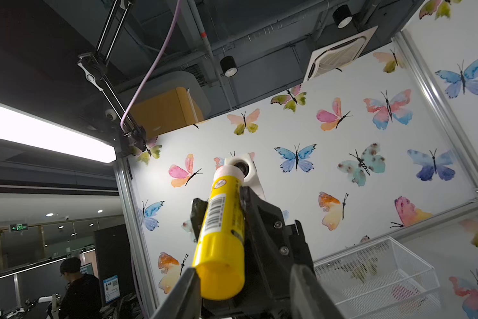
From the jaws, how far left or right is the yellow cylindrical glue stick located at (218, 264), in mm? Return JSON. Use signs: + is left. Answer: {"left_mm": 10}
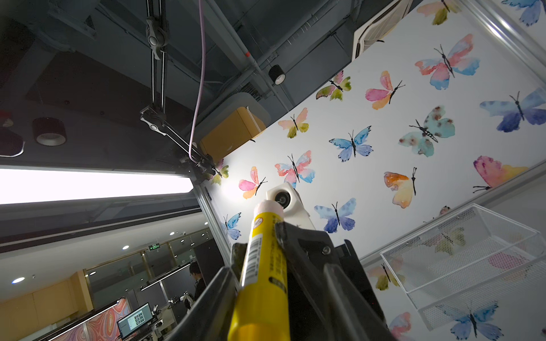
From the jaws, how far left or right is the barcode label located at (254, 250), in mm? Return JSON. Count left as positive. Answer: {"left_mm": 12}
